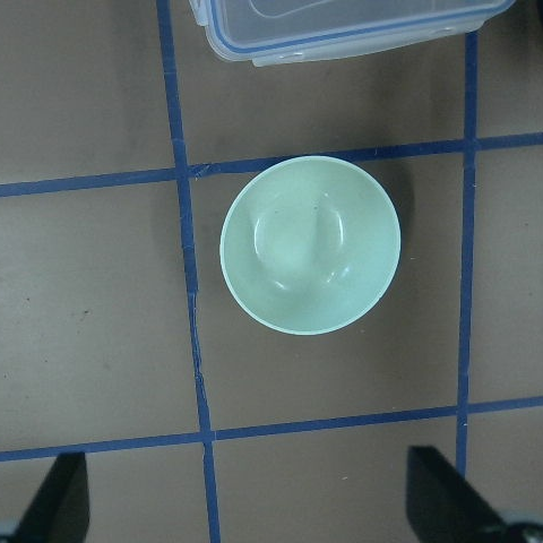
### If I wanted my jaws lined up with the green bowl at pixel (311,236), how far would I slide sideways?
Should be 78 millimeters right.

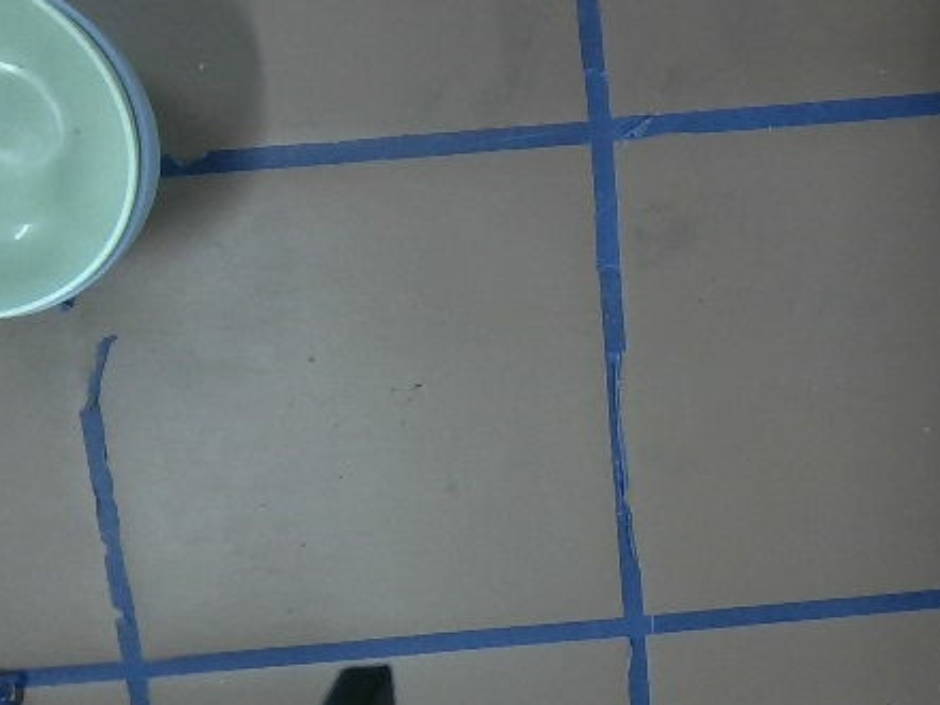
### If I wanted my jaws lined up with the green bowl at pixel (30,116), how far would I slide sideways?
Should be 266 millimeters left.

